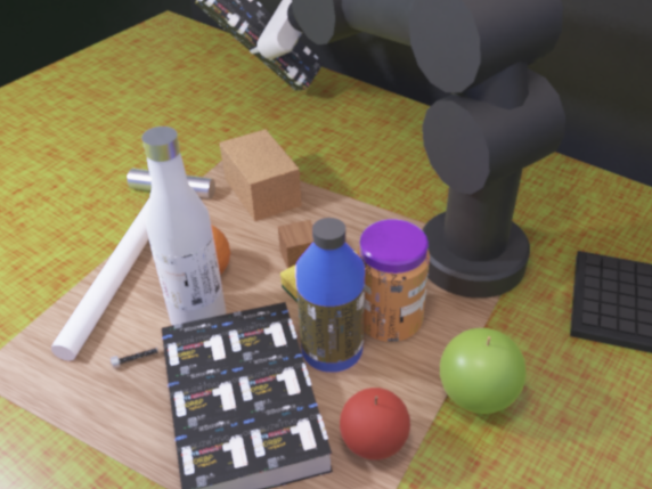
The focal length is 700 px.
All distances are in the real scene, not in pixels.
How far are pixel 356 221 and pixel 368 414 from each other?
13.09 inches

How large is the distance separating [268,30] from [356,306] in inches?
18.83

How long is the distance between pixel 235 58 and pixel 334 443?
30.49 inches

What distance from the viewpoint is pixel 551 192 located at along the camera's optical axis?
928 millimetres

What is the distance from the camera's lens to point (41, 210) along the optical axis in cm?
92.2

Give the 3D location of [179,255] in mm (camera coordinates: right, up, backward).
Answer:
(-139, -11, -678)

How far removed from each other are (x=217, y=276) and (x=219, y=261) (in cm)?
5.7

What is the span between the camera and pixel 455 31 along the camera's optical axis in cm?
62.0

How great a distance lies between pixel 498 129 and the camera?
651 mm

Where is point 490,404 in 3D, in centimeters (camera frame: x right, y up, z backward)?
(15.0, -14.5, -63.2)

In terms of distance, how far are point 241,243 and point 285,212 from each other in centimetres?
7.7

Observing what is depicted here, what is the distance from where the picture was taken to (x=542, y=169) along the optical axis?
96.6 centimetres

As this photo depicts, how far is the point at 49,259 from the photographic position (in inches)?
33.54

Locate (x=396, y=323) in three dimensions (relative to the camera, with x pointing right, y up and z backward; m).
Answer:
(0.072, -0.080, -0.715)

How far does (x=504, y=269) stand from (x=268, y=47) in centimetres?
44.4

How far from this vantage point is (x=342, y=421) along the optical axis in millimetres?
622

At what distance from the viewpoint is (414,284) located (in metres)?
0.685

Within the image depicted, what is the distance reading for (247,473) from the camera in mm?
598
